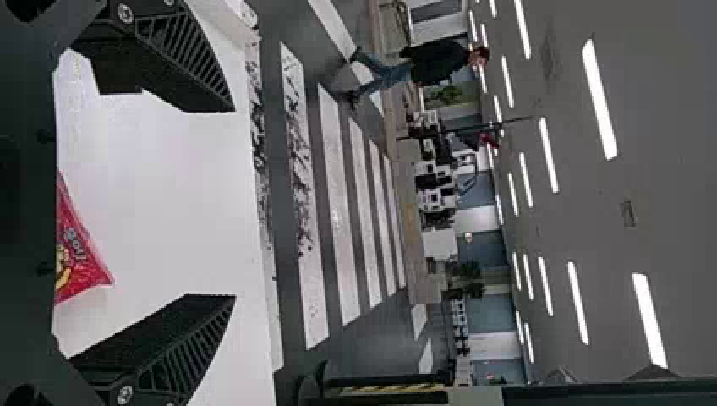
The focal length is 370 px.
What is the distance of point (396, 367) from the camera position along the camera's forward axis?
15.611 feet

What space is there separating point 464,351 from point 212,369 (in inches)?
578.28

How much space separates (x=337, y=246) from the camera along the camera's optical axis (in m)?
3.317

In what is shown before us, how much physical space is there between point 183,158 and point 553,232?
23.652 feet

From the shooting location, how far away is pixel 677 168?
2698 millimetres

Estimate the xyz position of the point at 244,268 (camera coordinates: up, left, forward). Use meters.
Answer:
(-0.114, 0.205, 0.628)

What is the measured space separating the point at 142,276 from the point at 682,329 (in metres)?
3.891

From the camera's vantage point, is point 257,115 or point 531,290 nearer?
point 257,115

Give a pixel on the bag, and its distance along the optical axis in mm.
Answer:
(80, 254), 313 mm

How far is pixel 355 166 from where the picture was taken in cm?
435.3

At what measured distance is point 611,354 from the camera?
15.232 feet

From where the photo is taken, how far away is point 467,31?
44.479ft

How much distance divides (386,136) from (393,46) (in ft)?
8.663

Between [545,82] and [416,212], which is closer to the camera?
[545,82]

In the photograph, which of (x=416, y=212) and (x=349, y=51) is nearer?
(x=349, y=51)

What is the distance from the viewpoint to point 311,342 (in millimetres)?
2522

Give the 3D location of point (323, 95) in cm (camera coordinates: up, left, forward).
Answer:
(104.6, 39.9, 362.8)

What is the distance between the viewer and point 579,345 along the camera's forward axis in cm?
607.0
